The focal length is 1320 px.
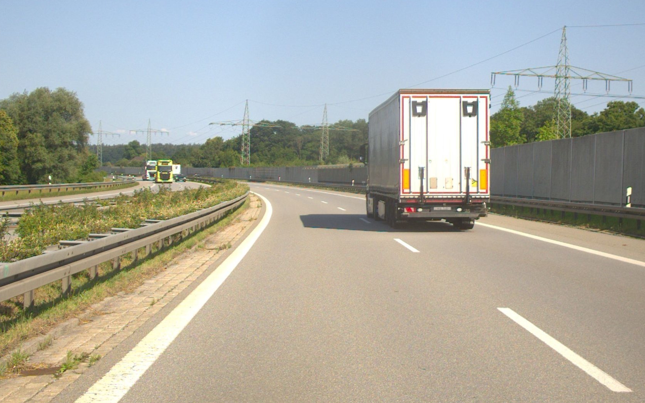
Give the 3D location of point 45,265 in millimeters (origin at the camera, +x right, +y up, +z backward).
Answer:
(-2464, -565, -11752)

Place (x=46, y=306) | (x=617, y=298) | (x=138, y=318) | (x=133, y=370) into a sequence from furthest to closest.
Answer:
(x=617, y=298) → (x=138, y=318) → (x=46, y=306) → (x=133, y=370)

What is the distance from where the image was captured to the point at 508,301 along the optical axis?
16.5 meters

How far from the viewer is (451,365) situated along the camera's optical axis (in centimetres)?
1095

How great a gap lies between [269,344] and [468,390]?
9.66ft

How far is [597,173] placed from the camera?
164 feet

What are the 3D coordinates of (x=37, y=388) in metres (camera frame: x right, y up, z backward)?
(-2.15, -1.40, -9.94)

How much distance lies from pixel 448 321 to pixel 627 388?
461 cm

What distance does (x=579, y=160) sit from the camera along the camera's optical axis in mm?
53331

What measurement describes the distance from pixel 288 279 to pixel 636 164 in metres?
26.6

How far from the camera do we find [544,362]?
11.2 metres

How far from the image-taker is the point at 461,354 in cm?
1169

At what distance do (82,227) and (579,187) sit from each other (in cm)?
3825

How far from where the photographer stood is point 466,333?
517 inches

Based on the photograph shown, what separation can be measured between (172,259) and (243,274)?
2117 mm

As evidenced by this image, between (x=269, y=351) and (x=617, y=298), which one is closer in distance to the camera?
(x=269, y=351)

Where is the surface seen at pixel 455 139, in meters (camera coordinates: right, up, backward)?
(3.59, 1.66, -35.65)

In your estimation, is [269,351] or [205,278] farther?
[205,278]

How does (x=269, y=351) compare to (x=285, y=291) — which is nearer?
(x=269, y=351)

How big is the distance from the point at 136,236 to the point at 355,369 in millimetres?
9171

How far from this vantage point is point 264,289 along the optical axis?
18426 mm

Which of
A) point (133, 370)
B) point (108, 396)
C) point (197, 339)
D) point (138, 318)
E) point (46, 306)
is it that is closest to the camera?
point (108, 396)

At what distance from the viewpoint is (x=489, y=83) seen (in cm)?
3566
